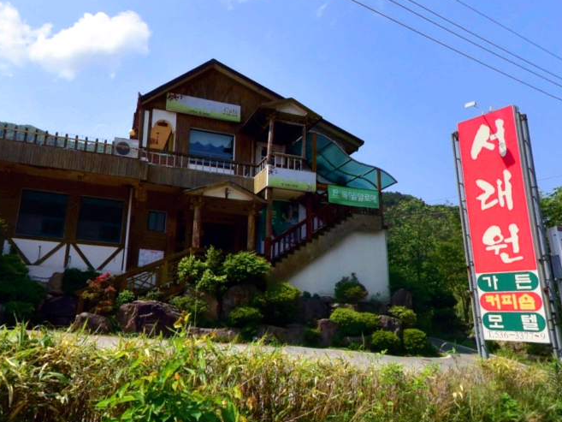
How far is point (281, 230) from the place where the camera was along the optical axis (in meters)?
17.7

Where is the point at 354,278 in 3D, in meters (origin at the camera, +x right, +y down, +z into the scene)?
(2.44, 2.25, 15.30)

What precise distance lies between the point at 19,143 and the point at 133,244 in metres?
4.64

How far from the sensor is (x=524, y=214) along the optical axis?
24.0 ft

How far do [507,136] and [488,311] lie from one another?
2919 millimetres

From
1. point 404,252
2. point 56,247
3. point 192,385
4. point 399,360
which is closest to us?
point 192,385

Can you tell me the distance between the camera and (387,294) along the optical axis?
15.7m

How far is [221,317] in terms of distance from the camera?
12.2 m

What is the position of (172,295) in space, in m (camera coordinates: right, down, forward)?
(-3.05, 2.38, 12.83)

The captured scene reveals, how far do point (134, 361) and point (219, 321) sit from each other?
8922mm

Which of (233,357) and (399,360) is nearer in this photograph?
(233,357)

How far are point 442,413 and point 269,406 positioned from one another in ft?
5.87

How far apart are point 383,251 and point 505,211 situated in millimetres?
8719

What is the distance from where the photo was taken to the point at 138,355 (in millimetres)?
3582

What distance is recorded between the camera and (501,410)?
4.89 m

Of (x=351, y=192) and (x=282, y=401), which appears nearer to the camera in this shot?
(x=282, y=401)

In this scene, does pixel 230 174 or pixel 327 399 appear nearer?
pixel 327 399

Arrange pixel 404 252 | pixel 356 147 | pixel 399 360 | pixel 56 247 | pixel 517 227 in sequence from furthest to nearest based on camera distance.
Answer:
pixel 404 252
pixel 356 147
pixel 56 247
pixel 399 360
pixel 517 227

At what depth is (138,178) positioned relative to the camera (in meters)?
14.4

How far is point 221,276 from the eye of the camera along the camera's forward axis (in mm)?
12358

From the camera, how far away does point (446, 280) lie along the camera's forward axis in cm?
2123

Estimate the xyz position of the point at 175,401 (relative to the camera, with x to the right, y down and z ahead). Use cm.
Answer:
(-63, 114, 273)

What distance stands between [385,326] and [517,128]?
22.7 ft
